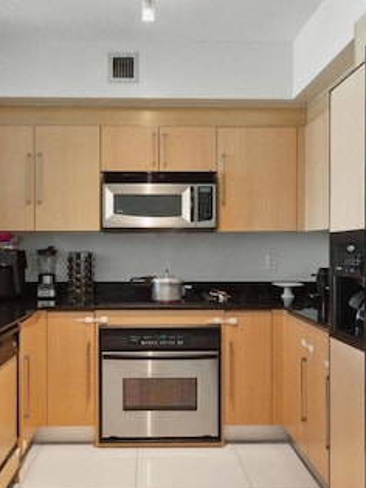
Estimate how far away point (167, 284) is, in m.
3.40
